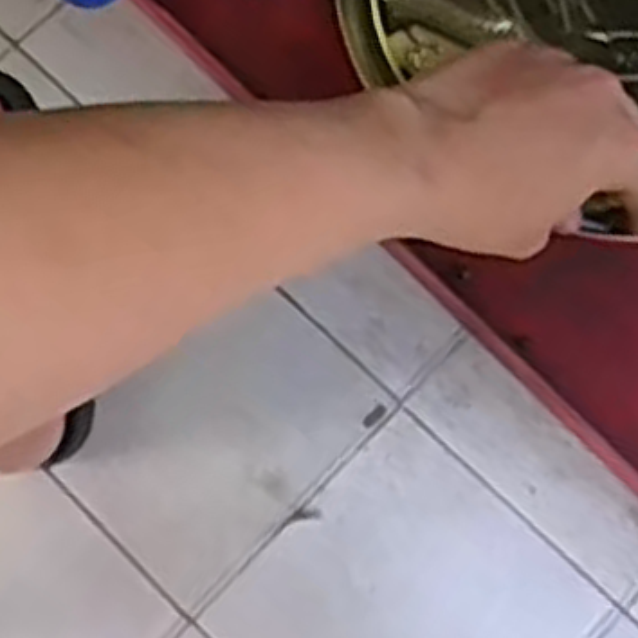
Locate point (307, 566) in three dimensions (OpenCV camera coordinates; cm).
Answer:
(-0.8, 16.4, 84.2)

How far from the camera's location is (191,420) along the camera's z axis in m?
0.875

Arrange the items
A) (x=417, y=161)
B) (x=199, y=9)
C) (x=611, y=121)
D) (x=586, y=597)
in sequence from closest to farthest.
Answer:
(x=417, y=161), (x=611, y=121), (x=199, y=9), (x=586, y=597)

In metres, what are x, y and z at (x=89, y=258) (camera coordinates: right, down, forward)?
(-0.050, -0.013, 0.279)

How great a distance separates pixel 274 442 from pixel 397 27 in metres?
0.367

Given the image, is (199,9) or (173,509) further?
(173,509)

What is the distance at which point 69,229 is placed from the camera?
27.4 cm

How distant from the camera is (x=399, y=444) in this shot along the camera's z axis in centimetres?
86.2

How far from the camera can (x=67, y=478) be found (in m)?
0.864

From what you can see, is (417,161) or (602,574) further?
(602,574)

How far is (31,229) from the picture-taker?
0.265 metres

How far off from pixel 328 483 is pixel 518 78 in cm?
44.9

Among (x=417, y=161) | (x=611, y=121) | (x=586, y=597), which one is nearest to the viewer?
(x=417, y=161)

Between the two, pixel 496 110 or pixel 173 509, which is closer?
pixel 496 110

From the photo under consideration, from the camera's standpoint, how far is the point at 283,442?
86.9 centimetres

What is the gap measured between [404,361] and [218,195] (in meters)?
0.550

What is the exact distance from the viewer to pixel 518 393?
87.3cm

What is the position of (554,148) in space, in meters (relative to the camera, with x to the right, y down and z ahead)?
(0.086, -0.062, 0.457)

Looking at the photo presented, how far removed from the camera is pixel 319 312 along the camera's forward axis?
34.60 inches

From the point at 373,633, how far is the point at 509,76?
0.474 m

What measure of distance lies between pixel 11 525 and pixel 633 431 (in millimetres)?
478

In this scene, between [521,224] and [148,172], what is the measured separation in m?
0.195

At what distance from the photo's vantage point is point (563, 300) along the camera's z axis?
0.547m
